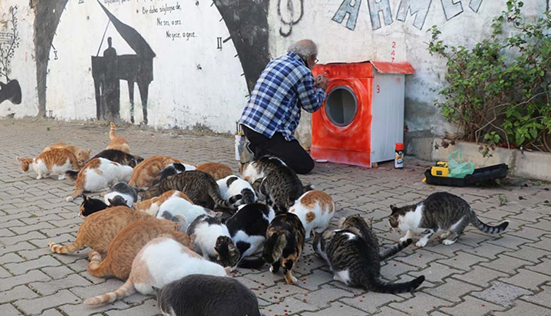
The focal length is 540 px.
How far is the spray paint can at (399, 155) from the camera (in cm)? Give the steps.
Opposite edges: (399, 142), (398, 168)
Actual size ~ 34.5 cm
Apparent size = sqrt((399 - 398)**2 + (168 - 142)**2) = 26 px
Depth = focal length * actual size / apparent size = 540 * 34.5 / 26 = 716.5 cm
